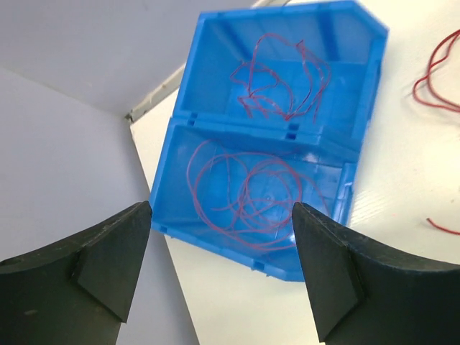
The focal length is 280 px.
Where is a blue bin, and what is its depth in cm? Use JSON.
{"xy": [321, 146], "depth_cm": 29.1}
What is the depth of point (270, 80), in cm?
44.4
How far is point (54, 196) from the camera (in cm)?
37.7
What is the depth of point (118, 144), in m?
0.553
